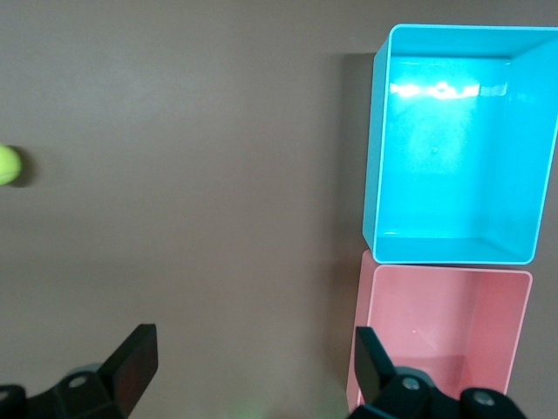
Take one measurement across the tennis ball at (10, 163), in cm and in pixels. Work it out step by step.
True span: about 5.3 cm
Edge pixels: (10, 147), (10, 181)
Span in the image = 181 - 147 = 34 px
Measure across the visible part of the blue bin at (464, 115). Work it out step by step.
True span: about 32.5 cm
Edge pixels: (458, 263), (463, 26)
Span in the image = sqrt((463 - 458)^2 + (263 - 26)^2) = 237 px
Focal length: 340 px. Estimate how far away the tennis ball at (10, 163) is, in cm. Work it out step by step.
Distance = focal length * true span / span in the image = 340 * 5.3 / 34 = 53.0 cm
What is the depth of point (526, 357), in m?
0.643
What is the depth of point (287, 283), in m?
0.604
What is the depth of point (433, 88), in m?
0.540
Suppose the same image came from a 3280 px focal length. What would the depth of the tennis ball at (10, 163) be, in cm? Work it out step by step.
Distance = focal length * true span / span in the image = 3280 * 5.3 / 34 = 511.3 cm
